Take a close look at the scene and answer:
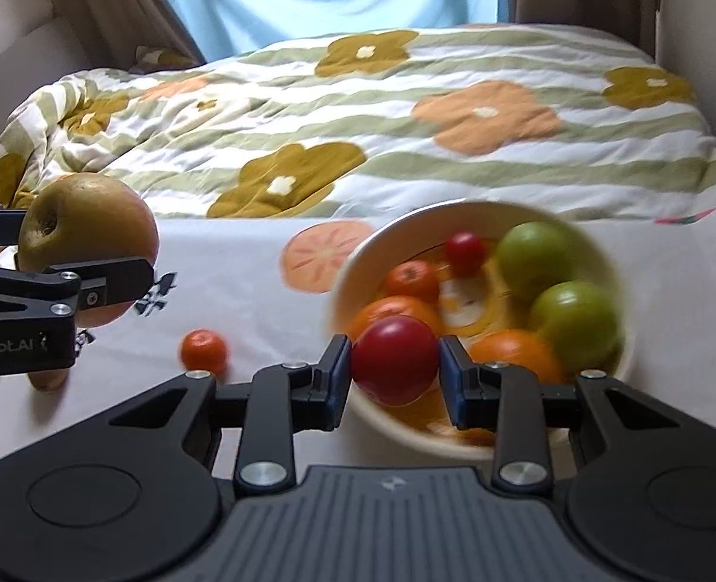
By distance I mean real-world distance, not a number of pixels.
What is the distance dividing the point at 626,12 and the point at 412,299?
1.391 m

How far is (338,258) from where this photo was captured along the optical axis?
0.366 meters

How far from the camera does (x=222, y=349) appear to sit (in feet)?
1.006

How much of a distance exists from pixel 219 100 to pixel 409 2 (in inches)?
30.88

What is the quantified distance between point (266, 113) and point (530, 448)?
1057 mm

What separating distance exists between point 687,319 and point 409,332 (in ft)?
0.817

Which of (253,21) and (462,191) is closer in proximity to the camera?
(462,191)

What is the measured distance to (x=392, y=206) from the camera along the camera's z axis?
0.660 meters

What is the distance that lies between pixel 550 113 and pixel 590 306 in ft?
2.242

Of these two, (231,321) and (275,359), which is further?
(231,321)

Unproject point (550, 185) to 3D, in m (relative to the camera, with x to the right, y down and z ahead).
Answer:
(0.300, -0.160, 0.629)

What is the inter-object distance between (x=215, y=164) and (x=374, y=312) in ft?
2.493

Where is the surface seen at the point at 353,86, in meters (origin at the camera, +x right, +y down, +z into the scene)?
(-0.016, -0.480, 0.966)

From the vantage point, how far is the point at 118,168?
98.6cm

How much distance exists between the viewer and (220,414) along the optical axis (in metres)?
0.092

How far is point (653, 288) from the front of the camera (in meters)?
0.280

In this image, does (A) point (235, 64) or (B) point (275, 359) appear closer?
(B) point (275, 359)

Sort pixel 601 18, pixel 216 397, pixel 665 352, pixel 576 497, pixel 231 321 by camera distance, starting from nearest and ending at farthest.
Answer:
pixel 576 497
pixel 216 397
pixel 665 352
pixel 231 321
pixel 601 18

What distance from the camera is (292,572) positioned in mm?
43

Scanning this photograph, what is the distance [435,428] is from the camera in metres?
0.250

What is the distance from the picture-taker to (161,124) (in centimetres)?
104.5

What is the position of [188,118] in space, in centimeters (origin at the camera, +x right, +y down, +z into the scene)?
(-44.8, -43.5, 102.9)

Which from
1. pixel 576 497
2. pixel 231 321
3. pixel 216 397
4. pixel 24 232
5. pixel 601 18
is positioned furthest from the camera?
pixel 601 18
